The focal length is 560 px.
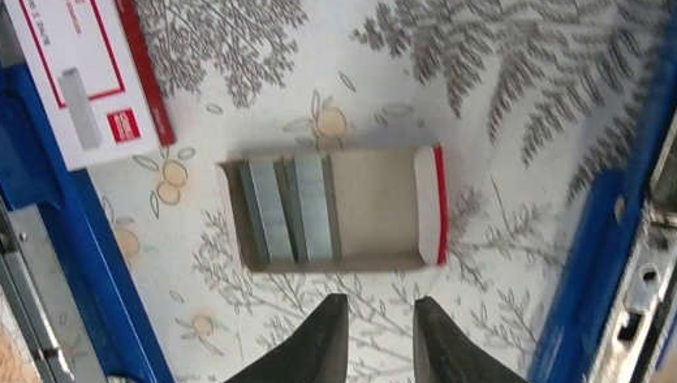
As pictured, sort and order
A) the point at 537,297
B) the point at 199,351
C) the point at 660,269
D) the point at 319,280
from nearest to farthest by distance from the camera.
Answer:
the point at 660,269
the point at 537,297
the point at 319,280
the point at 199,351

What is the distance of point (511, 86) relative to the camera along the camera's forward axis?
16.6 cm

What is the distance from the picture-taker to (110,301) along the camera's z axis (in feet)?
0.71

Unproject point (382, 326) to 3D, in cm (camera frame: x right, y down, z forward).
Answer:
(1.6, 4.8, 19.5)

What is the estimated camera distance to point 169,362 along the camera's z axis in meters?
0.23

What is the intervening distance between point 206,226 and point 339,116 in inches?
2.51

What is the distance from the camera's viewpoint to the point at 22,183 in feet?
0.64

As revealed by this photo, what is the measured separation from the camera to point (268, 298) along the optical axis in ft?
0.67

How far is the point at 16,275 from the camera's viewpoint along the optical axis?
197 mm

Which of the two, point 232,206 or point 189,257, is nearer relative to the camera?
point 232,206

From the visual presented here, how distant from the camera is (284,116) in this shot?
0.19m

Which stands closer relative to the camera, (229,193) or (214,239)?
(229,193)

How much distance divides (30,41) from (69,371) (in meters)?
0.11

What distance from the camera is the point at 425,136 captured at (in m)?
0.18

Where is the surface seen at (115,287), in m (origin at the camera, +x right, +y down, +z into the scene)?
(-0.083, 0.036, 0.214)

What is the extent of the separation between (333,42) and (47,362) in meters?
0.15

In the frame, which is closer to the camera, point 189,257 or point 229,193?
point 229,193

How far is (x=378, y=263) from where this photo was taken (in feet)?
0.61

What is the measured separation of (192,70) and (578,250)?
13.7 cm

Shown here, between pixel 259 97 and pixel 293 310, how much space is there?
0.248 feet

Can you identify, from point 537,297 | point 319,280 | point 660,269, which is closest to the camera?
point 660,269

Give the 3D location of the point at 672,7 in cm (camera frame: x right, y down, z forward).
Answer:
(9.1, -5.0, 14.9)

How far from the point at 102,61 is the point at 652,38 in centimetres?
16.6
